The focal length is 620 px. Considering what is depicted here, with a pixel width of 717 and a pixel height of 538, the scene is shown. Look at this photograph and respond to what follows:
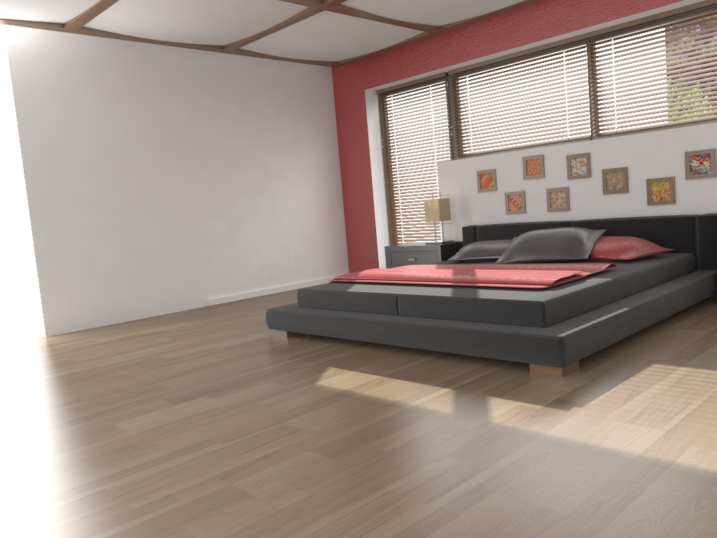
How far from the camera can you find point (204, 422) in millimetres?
2544

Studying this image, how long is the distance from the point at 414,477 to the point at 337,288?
2.25 m

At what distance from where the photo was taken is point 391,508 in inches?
66.3

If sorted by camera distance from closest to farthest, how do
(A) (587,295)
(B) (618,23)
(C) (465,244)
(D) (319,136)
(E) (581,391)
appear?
1. (E) (581,391)
2. (A) (587,295)
3. (B) (618,23)
4. (C) (465,244)
5. (D) (319,136)

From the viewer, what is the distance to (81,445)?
7.85ft

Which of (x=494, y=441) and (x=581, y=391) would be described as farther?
(x=581, y=391)

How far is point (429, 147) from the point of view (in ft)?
21.5

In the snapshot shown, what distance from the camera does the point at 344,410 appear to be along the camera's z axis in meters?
2.53

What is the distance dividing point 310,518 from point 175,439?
90 centimetres

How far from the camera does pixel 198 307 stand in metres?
5.97

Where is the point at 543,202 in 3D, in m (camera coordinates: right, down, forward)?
(1.59, -0.58, 5.34)

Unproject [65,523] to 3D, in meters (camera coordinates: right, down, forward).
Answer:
(-0.83, 0.72, 1.76)

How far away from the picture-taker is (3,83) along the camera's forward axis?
4972 millimetres

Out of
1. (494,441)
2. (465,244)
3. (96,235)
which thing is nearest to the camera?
(494,441)

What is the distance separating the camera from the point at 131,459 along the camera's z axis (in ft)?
7.21

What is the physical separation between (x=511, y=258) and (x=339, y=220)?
2.98 metres

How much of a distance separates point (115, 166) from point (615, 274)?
4.13 meters

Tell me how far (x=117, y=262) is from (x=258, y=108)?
2.18m

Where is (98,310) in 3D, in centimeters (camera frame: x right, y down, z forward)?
(-222, 36, 531)

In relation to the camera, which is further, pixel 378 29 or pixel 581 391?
pixel 378 29

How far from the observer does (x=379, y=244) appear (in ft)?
22.9

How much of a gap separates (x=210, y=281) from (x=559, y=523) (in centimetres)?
495

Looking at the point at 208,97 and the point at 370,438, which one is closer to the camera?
the point at 370,438
